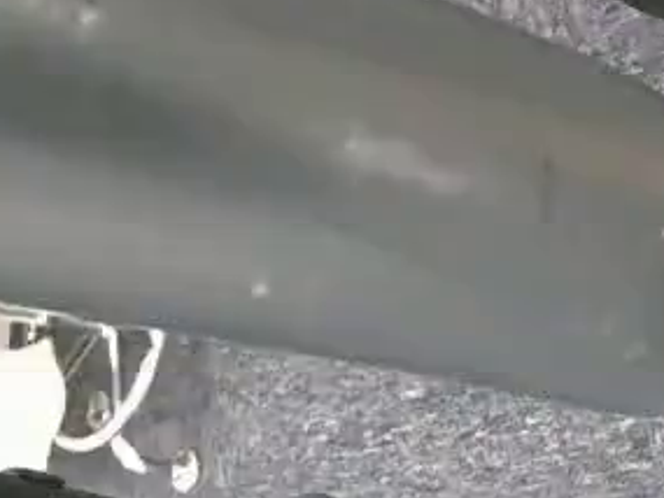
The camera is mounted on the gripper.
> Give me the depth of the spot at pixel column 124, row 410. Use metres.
Depth: 1.104 metres.
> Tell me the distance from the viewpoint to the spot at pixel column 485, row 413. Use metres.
About 0.863 metres.
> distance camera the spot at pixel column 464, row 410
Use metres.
I'd estimate 0.880 metres.
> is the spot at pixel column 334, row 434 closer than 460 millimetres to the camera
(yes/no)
No.
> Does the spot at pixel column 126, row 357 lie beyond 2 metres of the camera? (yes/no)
No.
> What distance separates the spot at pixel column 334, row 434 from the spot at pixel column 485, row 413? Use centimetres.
It comes to 18.4 centimetres.
